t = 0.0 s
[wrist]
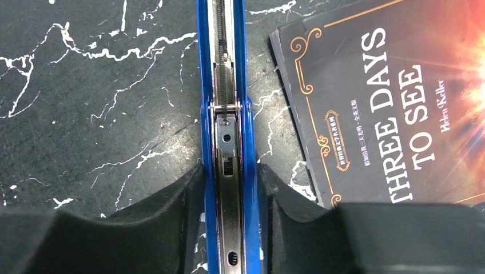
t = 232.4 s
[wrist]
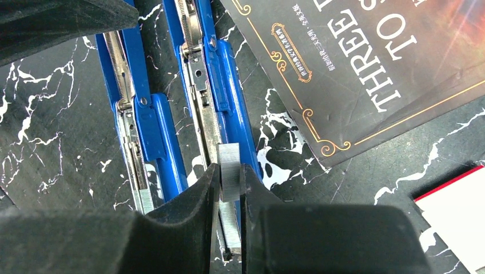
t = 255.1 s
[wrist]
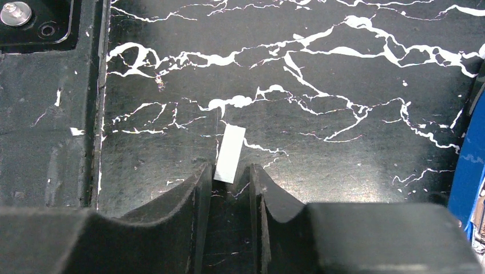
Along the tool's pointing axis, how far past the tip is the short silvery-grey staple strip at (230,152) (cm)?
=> 1.2 cm.
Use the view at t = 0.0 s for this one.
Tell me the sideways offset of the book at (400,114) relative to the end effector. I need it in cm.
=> Right: 10.2 cm.
